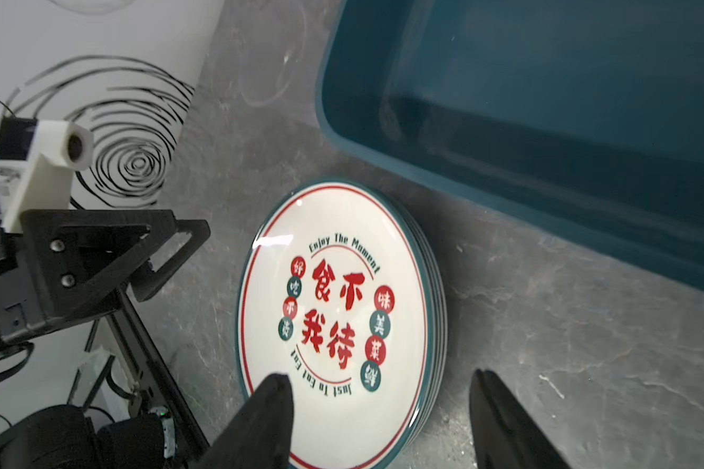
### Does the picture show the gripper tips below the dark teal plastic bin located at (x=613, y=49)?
Yes.

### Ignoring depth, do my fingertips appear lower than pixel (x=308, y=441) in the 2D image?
No.

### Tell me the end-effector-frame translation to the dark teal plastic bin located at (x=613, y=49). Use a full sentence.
To bring the fingertips to the dark teal plastic bin, the gripper must move 14.3 cm right, 6.1 cm up and 15.9 cm forward.

